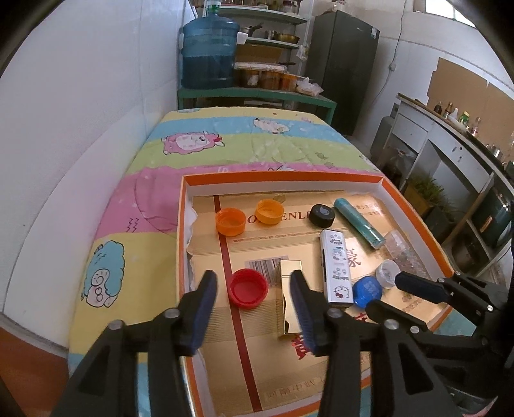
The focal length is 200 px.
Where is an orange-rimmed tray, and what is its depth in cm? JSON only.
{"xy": [283, 175], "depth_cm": 23.1}
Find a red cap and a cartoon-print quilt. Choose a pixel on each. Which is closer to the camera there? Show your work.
Red cap: at (248, 292), depth ≈ 14.6 cm
Cartoon-print quilt: at (224, 141), depth ≈ 34.4 cm
Compare the depths: 14.6 < 34.4
Closer to the camera: red cap
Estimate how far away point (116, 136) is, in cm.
23.1
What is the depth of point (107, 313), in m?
0.12
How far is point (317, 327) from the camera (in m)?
0.07
